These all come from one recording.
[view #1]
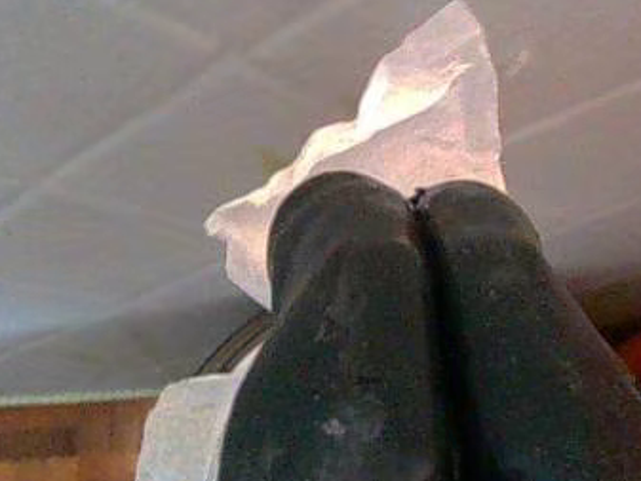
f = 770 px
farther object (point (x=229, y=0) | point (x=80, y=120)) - Point (x=80, y=120).
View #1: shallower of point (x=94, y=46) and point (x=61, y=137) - Point (x=94, y=46).
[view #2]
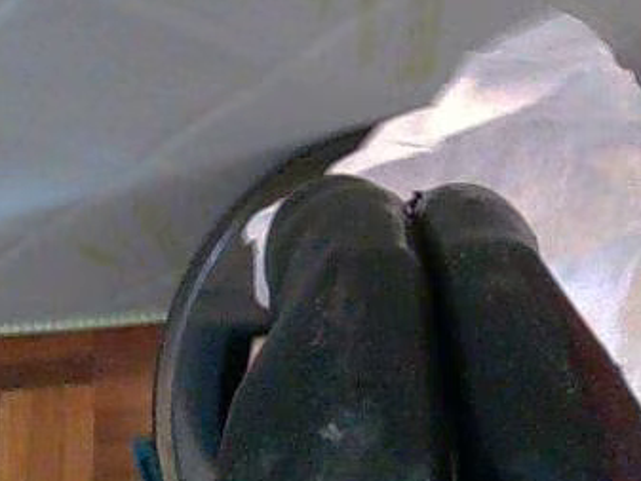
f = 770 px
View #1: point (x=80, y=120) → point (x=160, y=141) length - 1.1 inches.
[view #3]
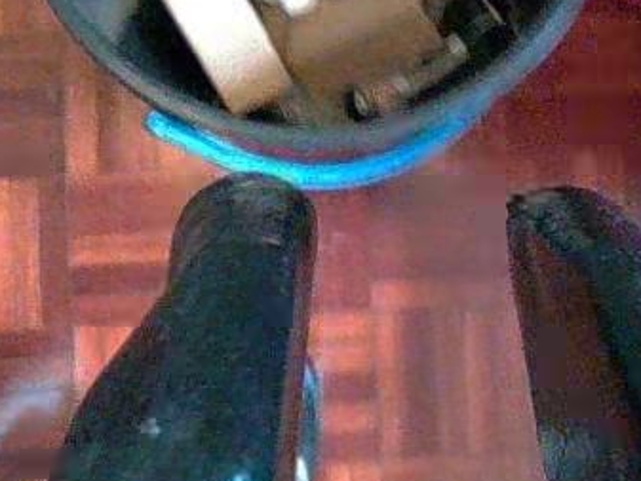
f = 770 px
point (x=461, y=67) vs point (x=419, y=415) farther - Point (x=419, y=415).
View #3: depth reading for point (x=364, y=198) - 26.1 inches.
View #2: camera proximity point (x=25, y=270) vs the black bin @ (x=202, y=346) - The black bin @ (x=202, y=346).
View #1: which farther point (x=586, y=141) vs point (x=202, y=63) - Point (x=586, y=141).
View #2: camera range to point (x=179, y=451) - 14.8 inches.
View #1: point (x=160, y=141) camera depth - 10.2 inches.
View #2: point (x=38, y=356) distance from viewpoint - 26.9 inches.
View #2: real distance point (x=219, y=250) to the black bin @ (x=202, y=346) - 1.9 inches.
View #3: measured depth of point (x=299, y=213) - 3.3 inches.
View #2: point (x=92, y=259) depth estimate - 21.1 inches.
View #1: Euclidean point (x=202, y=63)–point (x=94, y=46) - 1.1 inches.
